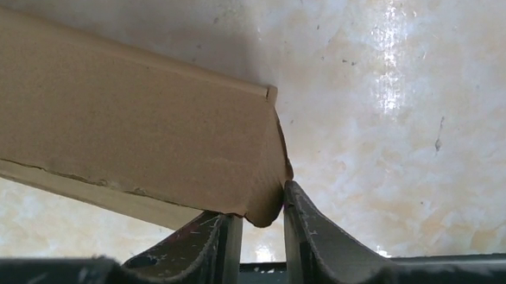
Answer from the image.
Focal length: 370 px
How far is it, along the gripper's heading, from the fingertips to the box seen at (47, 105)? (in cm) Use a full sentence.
Only counting the approach direction, the box seen at (47, 105) is forward of the fingertip plane by 1.9 cm.
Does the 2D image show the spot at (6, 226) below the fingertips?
Yes.
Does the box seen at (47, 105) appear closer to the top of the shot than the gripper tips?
Yes.
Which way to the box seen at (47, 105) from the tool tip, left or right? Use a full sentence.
Horizontally, the box seen at (47, 105) is offset from the gripper to the left.
